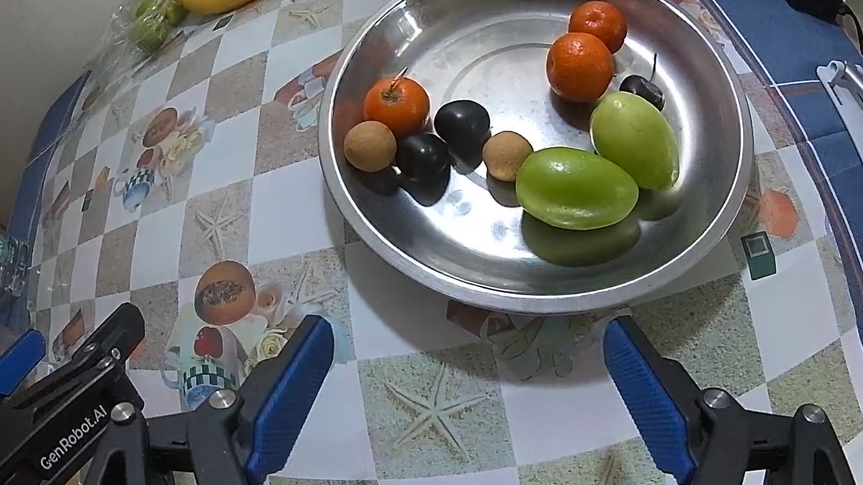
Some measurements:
If an opening were sized for the steel bowl seen at (472,32) but the small round tan fruit seen at (368,146) needed to pass through, would it be too wide or too narrow?
too wide
Which one could be packed into the other's tight-fitting case, the small round tan fruit seen at (368,146) or the steel bowl seen at (472,32)?
the small round tan fruit
